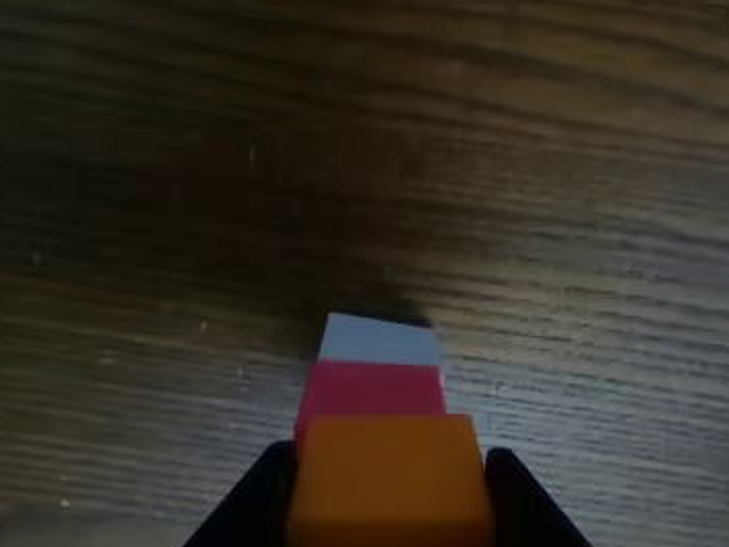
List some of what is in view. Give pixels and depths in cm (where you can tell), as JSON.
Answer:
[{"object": "orange cube", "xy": [388, 513], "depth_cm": 8.4}, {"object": "red cube", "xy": [367, 398]}, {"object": "white cube", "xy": [379, 343], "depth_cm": 14.6}]

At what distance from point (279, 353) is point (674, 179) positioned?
101 mm

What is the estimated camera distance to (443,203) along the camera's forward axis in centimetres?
15.2

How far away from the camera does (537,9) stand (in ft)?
0.461

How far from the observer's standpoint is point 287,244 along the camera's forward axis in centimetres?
15.5

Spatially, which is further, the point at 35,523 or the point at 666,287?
the point at 35,523

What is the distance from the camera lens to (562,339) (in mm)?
159

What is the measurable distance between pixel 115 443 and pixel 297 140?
0.089 meters

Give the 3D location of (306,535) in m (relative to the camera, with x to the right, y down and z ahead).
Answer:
(-0.007, 0.032, 0.083)

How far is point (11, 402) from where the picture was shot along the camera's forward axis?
167 mm

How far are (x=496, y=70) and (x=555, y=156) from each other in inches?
0.93

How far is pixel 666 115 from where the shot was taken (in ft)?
0.476

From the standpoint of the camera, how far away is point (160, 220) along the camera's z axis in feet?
0.507

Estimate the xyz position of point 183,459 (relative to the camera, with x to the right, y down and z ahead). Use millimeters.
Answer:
(-45, 47, 170)

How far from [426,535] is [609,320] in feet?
0.304

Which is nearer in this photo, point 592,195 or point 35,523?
point 592,195

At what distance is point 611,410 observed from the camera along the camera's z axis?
16.3 centimetres
